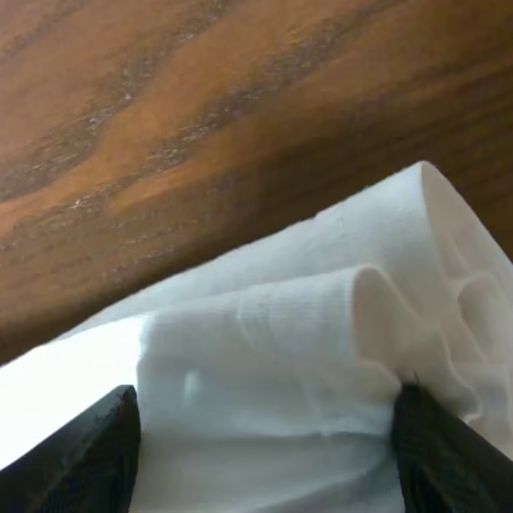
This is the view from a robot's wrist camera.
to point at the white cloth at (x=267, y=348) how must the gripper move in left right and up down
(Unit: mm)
1 mm to the left; 15 mm up

